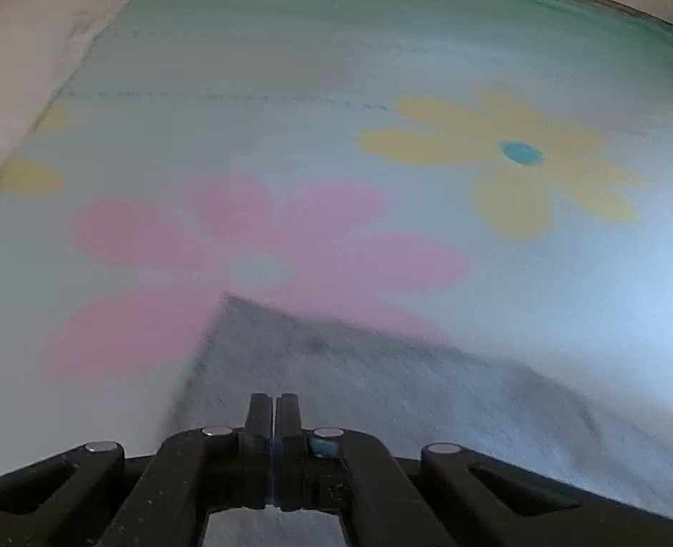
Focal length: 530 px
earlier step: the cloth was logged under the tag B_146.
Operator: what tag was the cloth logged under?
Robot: B_146
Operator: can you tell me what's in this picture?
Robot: a black gripper is over a grey cloth lying on a pale blue surface printed with pink and yellow flowers.
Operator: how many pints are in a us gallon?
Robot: 8 pints
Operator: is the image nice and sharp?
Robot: not really, it looks a bit soft and hazy.
Operator: Which one is less deep in the scene, pixel (443, 145) or pixel (377, 419)?
Robot: pixel (377, 419)
Operator: the depth at the flowered bed sheet at (275, 117), in inches? Round it. Number only.
Robot: 21
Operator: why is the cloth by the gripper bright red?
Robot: it's not red, the cloth by the gripper is grey.
